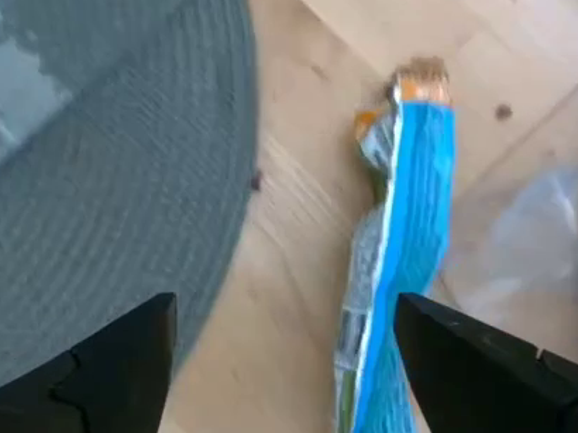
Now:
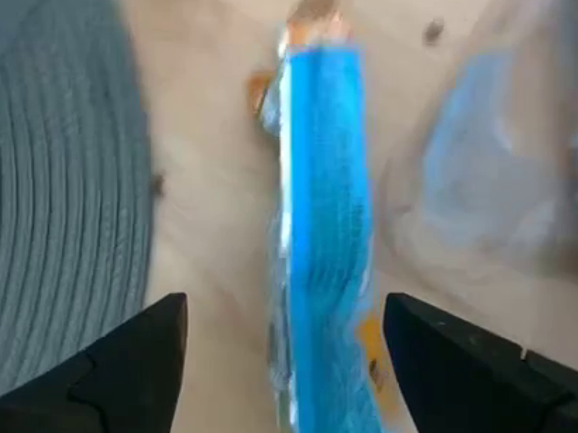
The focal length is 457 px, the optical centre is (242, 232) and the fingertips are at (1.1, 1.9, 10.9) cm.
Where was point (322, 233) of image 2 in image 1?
[408, 253]
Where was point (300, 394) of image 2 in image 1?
[365, 375]
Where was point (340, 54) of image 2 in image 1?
[443, 115]
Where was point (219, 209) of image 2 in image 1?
[305, 211]
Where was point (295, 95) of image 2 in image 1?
[405, 137]
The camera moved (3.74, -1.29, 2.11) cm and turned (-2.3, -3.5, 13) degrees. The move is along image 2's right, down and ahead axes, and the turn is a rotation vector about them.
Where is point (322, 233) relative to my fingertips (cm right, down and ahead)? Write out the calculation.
Match in image 1: (408, 253)
Lens distortion: small
Without the rotation = (408, 253) rotated by (2.3, 3.5, -13) degrees = (439, 193)
Shift in x = 439 - 322 = 117 px
Pixels from centre = 439 - 242 = 197 px
Depth = (focal length * move right - pixels from centre * move ahead) / shift = (457 * 3.74 - 197 * 2.11) / 117 = (1709.18 - 415.67) / 117 = 1293.51 / 117 = 11.1 cm
Right of the camera = (x - centre x) * depth / focal length = (322 - 242) * 11.1 / 457 = 1.9 cm
Down from the camera = (y - centre y) * depth / focal length = (233 - 232) * 11.1 / 457 = 0.0 cm
Offset = (right, down, depth) - fingertips = (1.9, 0.0, 11.1) - (1.1, 1.9, 10.9) = (0.8, -1.9, 0.2) cm
Is that point where the fingertips would close? maybe
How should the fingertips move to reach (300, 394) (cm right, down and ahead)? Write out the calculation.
Match in image 1: (365, 375)
Lens distortion: small
Without the rotation = (365, 375) rotated by (2.3, 3.5, -13) degrees = (421, 323)
Shift in x = 421 - 300 = 121 px
Pixels from centre = 421 - 242 = 179 px
Depth = (focal length * move right - pixels from centre * move ahead) / shift = (457 * 3.74 - 179 * 2.11) / 121 = (1709.18 - 377.69) / 121 = 1331.49 / 121 = 11.0 cm
Right of the camera = (x - centre x) * depth / focal length = (300 - 242) * 11.0 / 457 = 1.4 cm
Down from the camera = (y - centre y) * depth / focal length = (394 - 232) * 11.0 / 457 = 3.9 cm
Offset = (right, down, depth) - fingertips = (1.4, 3.9, 11.0) - (1.1, 1.9, 10.9) = (0.3, 2.0, 0.1) cm
Is that point where the fingertips would close? no
